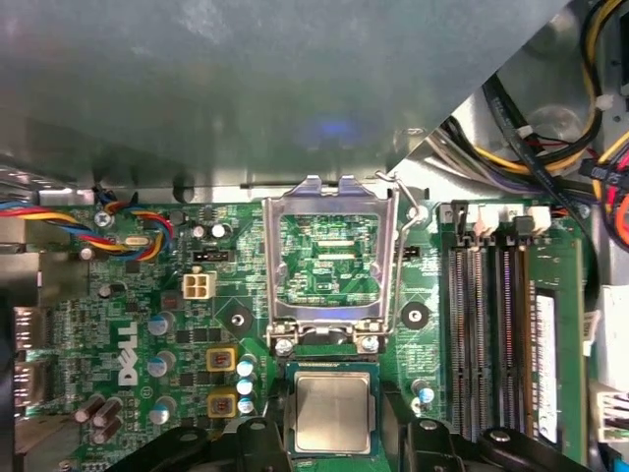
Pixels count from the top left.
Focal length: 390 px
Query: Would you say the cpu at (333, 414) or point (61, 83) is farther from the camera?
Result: cpu at (333, 414)
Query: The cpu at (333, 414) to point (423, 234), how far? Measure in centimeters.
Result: 8.3
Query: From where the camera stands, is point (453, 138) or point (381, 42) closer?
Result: point (381, 42)
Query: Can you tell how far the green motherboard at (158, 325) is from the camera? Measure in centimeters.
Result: 15.9
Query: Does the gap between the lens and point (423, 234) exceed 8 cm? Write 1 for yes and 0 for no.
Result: 1
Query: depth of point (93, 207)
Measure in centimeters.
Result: 16.4
